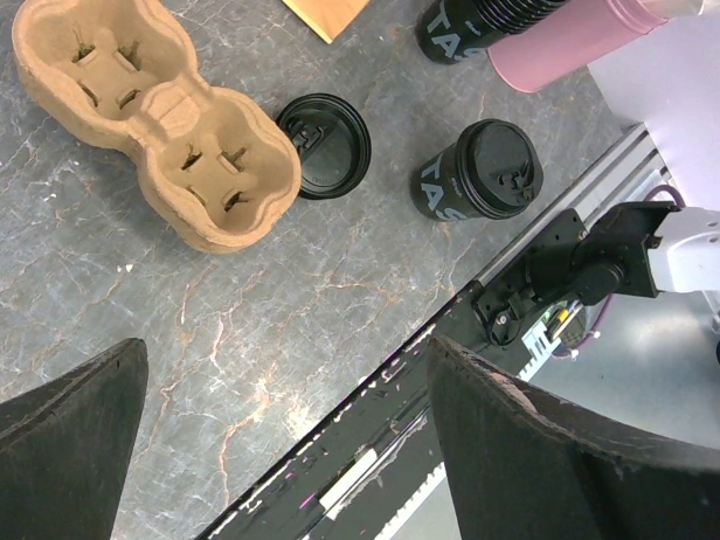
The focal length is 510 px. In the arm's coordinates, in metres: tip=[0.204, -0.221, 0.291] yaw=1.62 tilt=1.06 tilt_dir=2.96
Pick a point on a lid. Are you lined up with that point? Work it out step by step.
Lid: pixel (322, 123)
Going straight down, the gripper lands at: (153, 347)
Gap right in the image ≈ 0.137 m
Gap up in the image ≈ 0.201 m
Image right, in the arm's axes = (cos(yaw), sin(yaw)) = (cos(1.62), sin(1.62)) = (-0.049, 0.999)
Image up, in the arm's axes = (-sin(yaw), cos(yaw)) = (-0.999, -0.049)
Move = gap right × image right + gap up × image up = 0.137 × (-0.049, 0.999) + 0.201 × (-0.999, -0.049) = (-0.208, 0.127) m
Goal = tip + move = (0.204, -0.221) + (-0.208, 0.127) = (-0.004, -0.094) m
Distance to move = √((-0.208)² + 0.127²) = 0.244 m
Lined up (within 0.02 m)? 0.244 ≥ 0.02, so no
